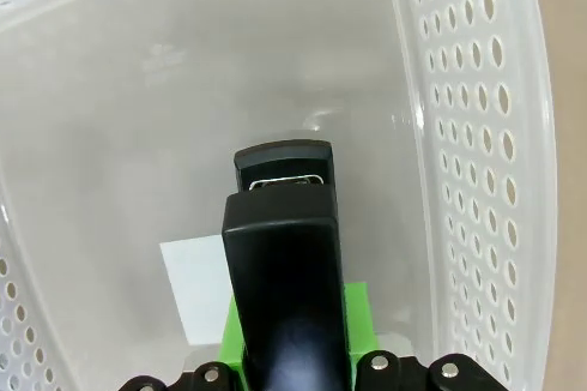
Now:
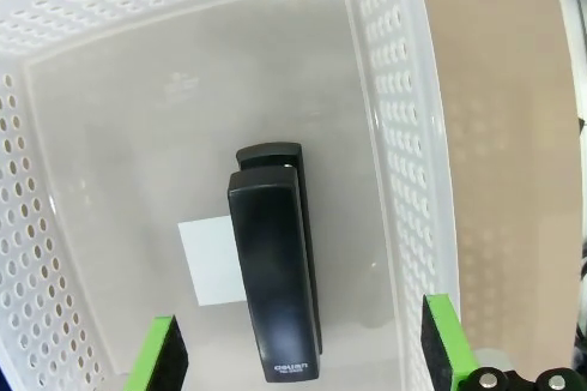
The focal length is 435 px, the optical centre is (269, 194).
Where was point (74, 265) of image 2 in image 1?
[36, 292]
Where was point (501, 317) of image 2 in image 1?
[552, 349]
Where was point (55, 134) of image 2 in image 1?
[7, 129]
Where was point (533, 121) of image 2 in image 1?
out of view
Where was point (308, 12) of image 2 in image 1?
out of view
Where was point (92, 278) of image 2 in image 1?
[58, 308]
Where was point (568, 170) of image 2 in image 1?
out of view
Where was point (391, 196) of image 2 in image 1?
[439, 209]
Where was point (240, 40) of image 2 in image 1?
[243, 1]
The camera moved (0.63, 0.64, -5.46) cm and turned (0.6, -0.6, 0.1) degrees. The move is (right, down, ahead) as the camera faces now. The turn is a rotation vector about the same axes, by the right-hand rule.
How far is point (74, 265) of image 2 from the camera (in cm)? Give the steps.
In image 1: (36, 292)
Lens distortion: too large to triangulate
Depth ≈ 24.0 cm
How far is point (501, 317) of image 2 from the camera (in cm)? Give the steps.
In image 1: (552, 349)
Lens distortion: too large to triangulate
Depth ≈ 23.3 cm
